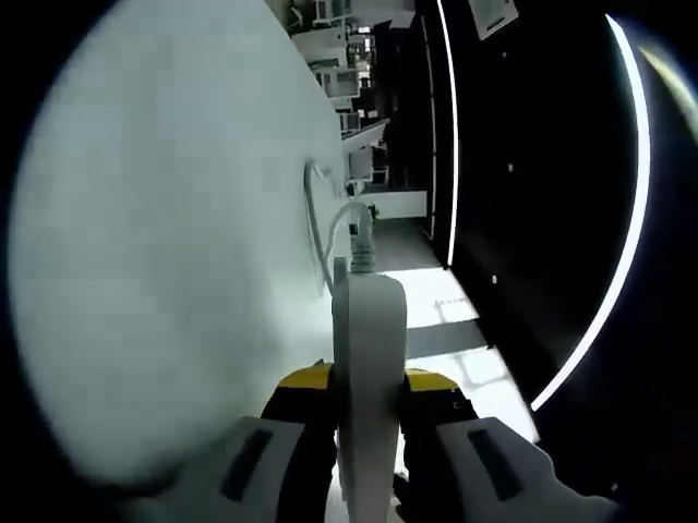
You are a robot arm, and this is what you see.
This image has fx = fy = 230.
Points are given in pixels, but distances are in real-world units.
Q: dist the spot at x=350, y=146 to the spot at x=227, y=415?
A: 1.41 m
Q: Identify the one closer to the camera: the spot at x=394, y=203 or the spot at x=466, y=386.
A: the spot at x=466, y=386
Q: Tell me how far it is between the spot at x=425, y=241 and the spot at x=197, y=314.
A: 6.37 m
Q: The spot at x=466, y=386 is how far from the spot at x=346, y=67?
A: 4.60 m
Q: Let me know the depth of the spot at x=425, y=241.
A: 6.16 m
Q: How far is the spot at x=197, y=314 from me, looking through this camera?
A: 0.06 m
